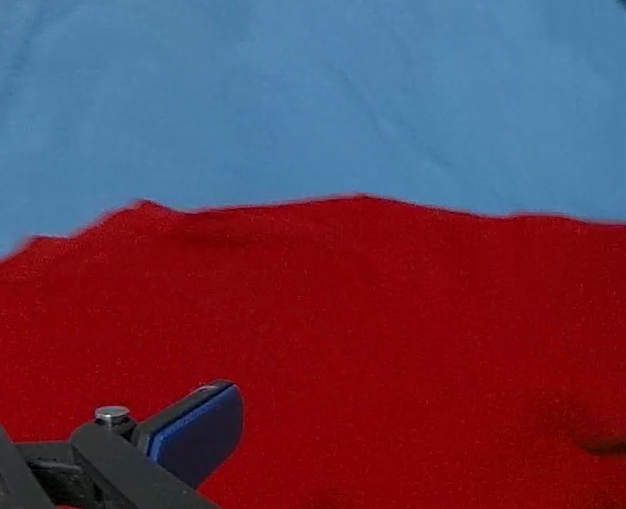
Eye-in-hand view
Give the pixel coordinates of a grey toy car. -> The camera can't see the grey toy car from here.
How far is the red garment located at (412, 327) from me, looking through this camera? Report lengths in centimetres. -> about 25.7cm
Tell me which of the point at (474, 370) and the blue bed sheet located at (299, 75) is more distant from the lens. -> the blue bed sheet located at (299, 75)
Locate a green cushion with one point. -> The camera can't see the green cushion from here.
